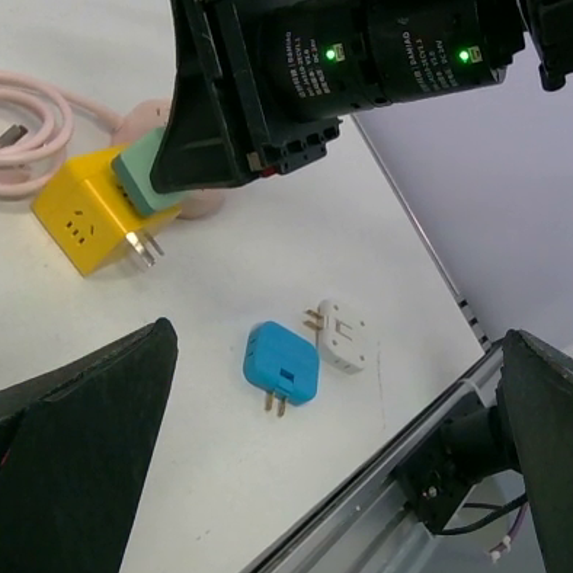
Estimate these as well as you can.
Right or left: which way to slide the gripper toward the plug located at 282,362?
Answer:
left
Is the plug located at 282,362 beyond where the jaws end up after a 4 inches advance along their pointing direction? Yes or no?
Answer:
Yes.
